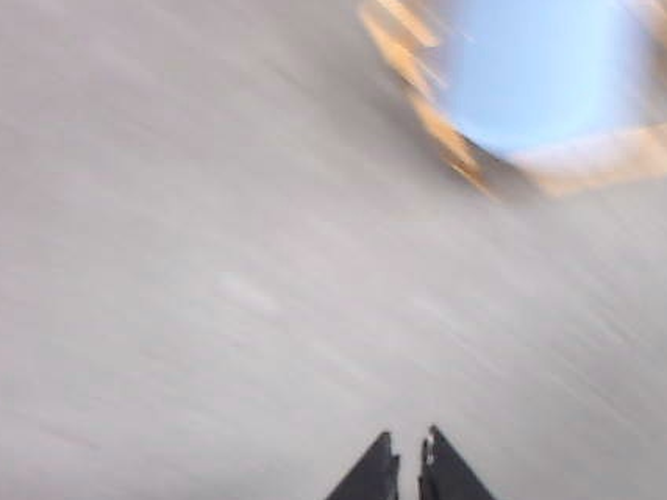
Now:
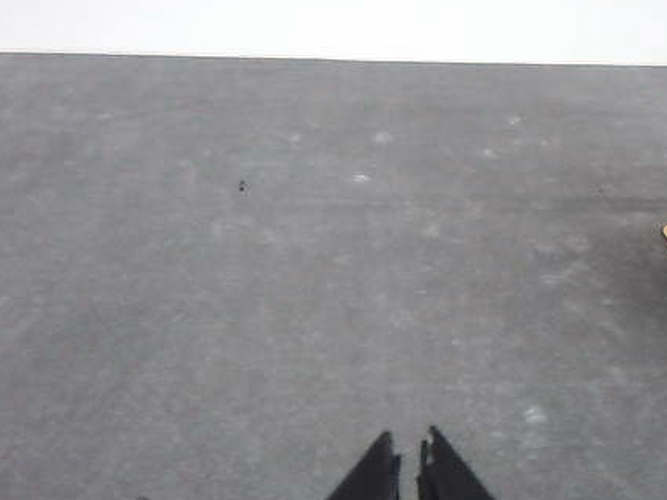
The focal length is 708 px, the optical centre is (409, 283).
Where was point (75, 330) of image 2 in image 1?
out of view
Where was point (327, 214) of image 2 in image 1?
[22, 75]
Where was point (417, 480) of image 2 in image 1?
on the gripper
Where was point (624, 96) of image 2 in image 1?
out of view
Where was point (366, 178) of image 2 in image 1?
[68, 16]
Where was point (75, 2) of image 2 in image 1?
out of view
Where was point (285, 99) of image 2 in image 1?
out of view
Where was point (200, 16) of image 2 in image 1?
out of view
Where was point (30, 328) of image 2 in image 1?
out of view
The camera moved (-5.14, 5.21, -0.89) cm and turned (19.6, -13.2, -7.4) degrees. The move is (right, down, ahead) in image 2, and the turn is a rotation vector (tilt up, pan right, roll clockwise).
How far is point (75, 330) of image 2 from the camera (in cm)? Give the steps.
In image 1: out of view, so can't triangulate
Depth by eye ≈ 32.6 cm
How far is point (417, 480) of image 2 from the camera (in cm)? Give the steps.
In image 1: it moves with the camera, so can't triangulate
Depth by eye ≈ 10.8 cm
